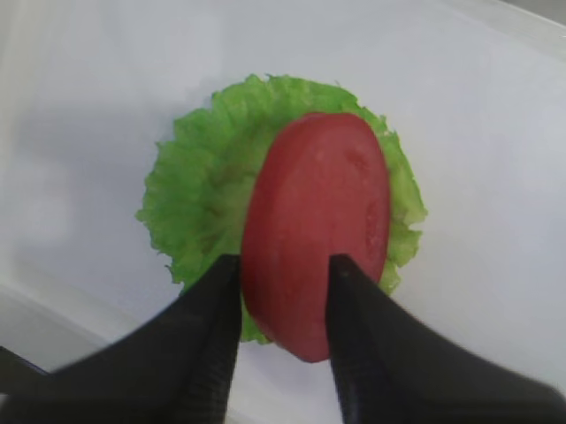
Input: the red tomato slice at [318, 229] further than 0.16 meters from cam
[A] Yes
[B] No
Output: [B] No
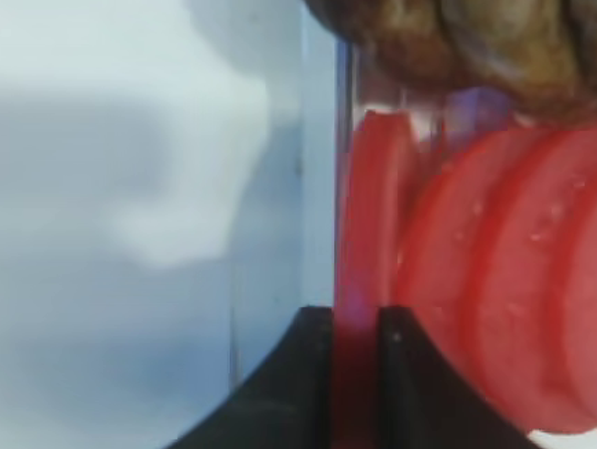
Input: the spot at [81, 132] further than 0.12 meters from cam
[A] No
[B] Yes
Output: [B] Yes
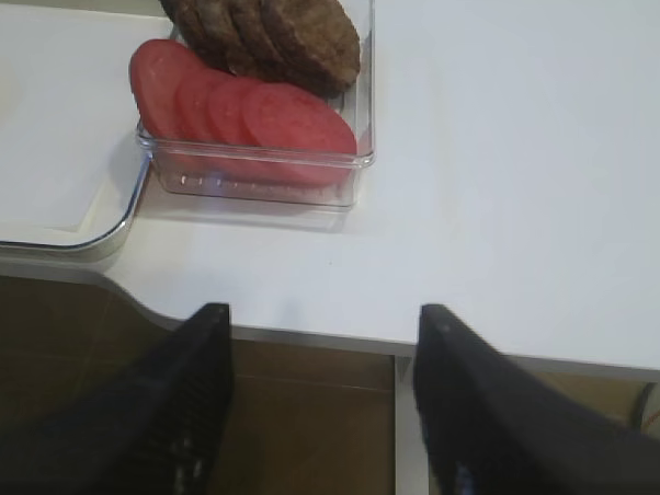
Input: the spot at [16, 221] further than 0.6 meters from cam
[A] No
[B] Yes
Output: [A] No
